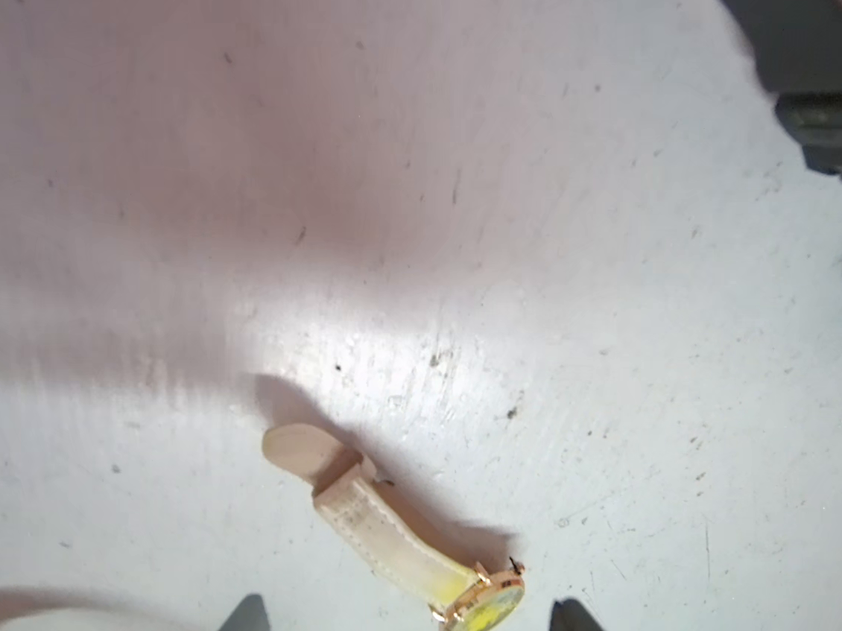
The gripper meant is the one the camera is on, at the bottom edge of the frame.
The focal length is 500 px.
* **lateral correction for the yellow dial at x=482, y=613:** Right
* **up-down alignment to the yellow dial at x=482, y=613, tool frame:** Down by 6.0 centimeters
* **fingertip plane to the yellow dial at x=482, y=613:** 4.7 centimeters
